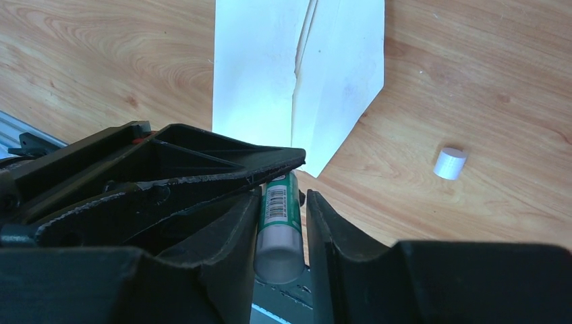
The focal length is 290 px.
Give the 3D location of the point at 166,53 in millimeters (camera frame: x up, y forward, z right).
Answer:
(112, 302, -122)

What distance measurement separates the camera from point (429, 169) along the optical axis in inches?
10.35

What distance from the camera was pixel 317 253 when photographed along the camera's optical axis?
8.8 cm

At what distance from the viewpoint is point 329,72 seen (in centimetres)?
25.5

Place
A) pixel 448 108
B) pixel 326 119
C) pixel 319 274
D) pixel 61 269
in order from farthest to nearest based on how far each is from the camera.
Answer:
pixel 326 119 → pixel 448 108 → pixel 319 274 → pixel 61 269

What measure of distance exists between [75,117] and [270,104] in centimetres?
29.4

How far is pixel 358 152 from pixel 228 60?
0.508ft

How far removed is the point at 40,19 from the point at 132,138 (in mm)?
317

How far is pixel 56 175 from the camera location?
11.3cm

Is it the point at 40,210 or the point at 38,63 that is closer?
the point at 40,210

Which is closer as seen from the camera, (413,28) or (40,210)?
(40,210)

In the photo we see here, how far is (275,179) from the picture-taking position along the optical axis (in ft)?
0.49

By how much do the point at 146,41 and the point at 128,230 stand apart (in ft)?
0.86

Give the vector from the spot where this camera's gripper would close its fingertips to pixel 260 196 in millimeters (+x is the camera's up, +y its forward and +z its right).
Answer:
(1, -10, -5)

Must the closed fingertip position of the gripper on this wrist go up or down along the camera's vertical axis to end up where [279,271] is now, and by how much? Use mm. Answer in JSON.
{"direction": "down", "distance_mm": 23}

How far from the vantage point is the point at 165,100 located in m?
0.33

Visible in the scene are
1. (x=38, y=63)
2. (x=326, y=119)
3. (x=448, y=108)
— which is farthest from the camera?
(x=38, y=63)

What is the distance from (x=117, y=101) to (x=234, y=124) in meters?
0.16

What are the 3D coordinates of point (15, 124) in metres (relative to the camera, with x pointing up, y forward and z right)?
(0.056, 0.444, -0.415)

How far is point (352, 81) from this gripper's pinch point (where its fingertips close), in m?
0.13

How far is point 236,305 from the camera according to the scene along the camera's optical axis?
0.08 metres

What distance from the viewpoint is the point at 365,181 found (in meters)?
0.29

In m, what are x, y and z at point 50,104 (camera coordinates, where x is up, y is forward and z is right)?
(0.077, 0.399, -0.324)

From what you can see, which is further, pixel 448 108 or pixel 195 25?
pixel 195 25

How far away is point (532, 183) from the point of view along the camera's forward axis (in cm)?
23.9

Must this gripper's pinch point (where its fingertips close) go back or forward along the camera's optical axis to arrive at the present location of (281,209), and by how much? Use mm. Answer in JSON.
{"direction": "back", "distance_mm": 28}

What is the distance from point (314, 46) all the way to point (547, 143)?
199 millimetres
